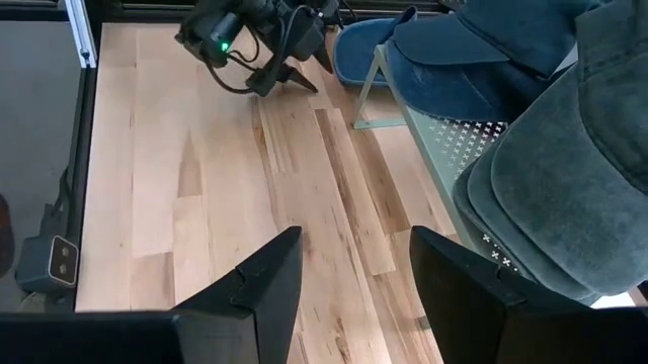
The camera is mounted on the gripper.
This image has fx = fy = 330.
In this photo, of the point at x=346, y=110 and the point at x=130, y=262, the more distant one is the point at x=346, y=110.
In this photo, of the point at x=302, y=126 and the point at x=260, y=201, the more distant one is the point at x=302, y=126.
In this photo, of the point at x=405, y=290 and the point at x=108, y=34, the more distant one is the point at x=108, y=34.
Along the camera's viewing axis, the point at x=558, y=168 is 25.2 cm out.
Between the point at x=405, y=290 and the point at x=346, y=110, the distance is 30.0 cm.
